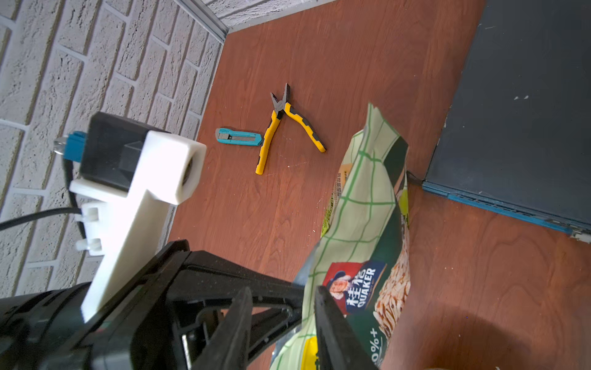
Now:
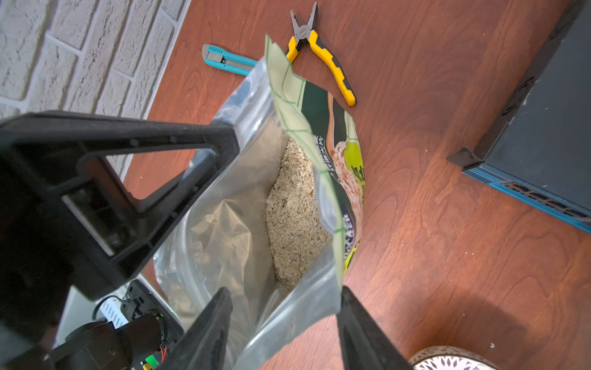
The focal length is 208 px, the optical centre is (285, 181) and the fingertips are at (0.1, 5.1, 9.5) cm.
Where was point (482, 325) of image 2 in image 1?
[481, 345]
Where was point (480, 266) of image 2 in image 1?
[463, 280]
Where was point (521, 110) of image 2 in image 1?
[444, 132]
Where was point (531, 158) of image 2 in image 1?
[461, 170]
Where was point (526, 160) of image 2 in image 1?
[458, 172]
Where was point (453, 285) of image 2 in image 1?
[442, 303]
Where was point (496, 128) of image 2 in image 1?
[434, 149]
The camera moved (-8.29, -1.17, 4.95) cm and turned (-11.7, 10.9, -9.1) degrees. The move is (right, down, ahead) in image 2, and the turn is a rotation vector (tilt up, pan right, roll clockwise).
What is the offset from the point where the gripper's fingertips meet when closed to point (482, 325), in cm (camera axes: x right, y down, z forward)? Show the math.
Same point in image 1: (481, 345)
Lens distortion: small
With the camera's turn undone = (481, 345) rotated by (11.7, -10.9, 9.1) degrees = (382, 289)
Parallax in x = 382 - 482 = -100 px
Pixels from centre = 382 - 285 = 97 px
Depth = (focal length × move right - pixels from centre × move ahead) / parallax = (208 × (-8.29) - 97 × 4.95) / (-100) = (-1724.32 - 480.15) / (-100) = -2204.47 / (-100) = 22.0 cm
Right of the camera ≈ 21.0 cm
Down from the camera ≈ 14.2 cm
Offset = (right, down, depth) - fingertips = (21.0, 14.2, 22.0) - (0.1, 5.1, 9.5) = (20.9, 9.1, 12.5) cm
Between the fingers? no
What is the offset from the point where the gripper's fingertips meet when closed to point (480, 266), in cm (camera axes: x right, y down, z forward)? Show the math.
Same point in image 1: (463, 280)
Lens distortion: small
With the camera's turn undone = (463, 280) rotated by (11.7, -10.9, 9.1) degrees = (383, 242)
Parallax in x = 383 - 480 = -97 px
Pixels from centre = 383 - 285 = 98 px
Depth = (focal length × move right - pixels from centre × move ahead) / parallax = (208 × (-8.29) - 98 × 4.95) / (-97) = (-1724.32 - 485.1) / (-97) = -2209.42 / (-97) = 22.8 cm
Right of the camera ≈ 21.6 cm
Down from the camera ≈ 8.7 cm
Offset = (right, down, depth) - fingertips = (21.6, 8.7, 22.8) - (0.1, 5.1, 9.5) = (21.5, 3.6, 13.3) cm
Between the fingers? no
